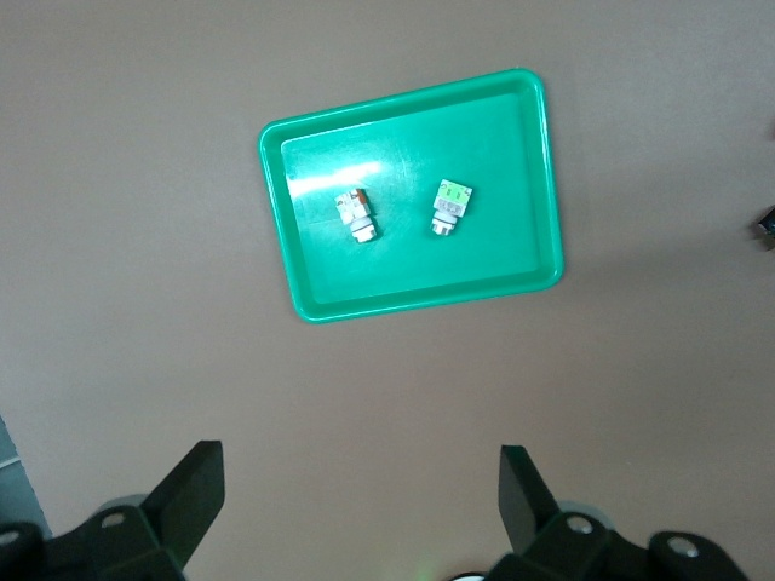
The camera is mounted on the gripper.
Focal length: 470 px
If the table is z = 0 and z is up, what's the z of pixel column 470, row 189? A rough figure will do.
Approx. 3 cm

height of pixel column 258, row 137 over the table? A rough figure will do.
Approx. 2 cm

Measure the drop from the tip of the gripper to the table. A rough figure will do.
Approx. 45 cm

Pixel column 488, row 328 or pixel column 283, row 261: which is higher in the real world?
Pixel column 283, row 261

